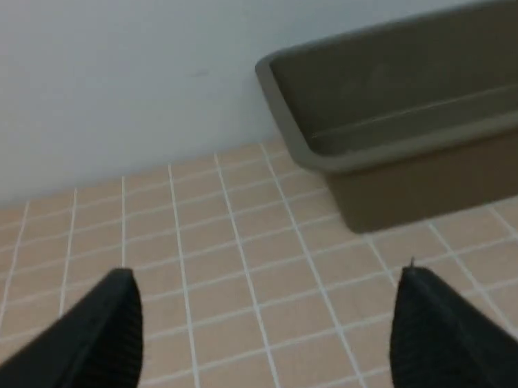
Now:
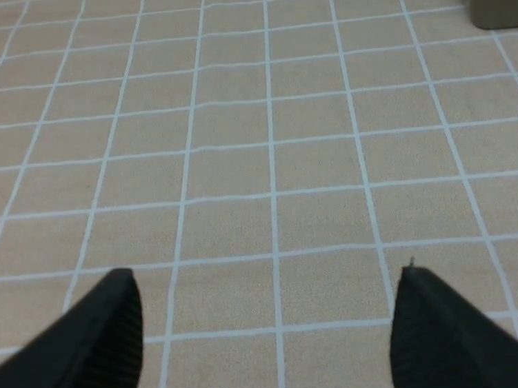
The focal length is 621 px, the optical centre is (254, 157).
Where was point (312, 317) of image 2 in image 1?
out of view
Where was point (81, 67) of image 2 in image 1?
[18, 320]
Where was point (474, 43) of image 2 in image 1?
[352, 246]
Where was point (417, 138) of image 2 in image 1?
[317, 344]
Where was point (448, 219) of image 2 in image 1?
out of view
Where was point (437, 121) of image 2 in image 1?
[332, 325]
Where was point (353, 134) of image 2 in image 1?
[264, 349]
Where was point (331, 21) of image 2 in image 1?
[235, 241]
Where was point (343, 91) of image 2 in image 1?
[252, 307]
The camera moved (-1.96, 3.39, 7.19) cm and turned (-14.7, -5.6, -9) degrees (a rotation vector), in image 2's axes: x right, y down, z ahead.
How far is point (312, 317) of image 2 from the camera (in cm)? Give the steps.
In image 1: out of view, so can't triangulate
Estimated depth ~ 26.2 cm
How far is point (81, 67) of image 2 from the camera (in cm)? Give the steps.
In image 1: (18, 320)
Lens distortion: small
With the camera's turn undone = (18, 320) rotated by (14.7, 5.6, 9) degrees = (81, 123)
Disparity in y = 123 - 67 = 56 px
Pixels from centre = 123 - 157 = -34 px
Depth = (focal length * move down - pixels from centre * move ahead) / disparity = (621 * 3.39 - (-34) * 7.19) / 56 = (2105.19 - (-244.46)) / 56 = 2349.65 / 56 = 42.0 cm
